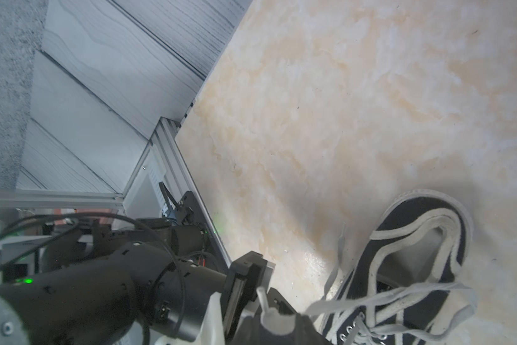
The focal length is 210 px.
**How far away does the shoe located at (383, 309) sit from the point where this was shot?
(A) 9.0 centimeters
(B) 18.3 centimeters**
B

**Left or right of the claw is the shoe?
(A) right
(B) left**
A

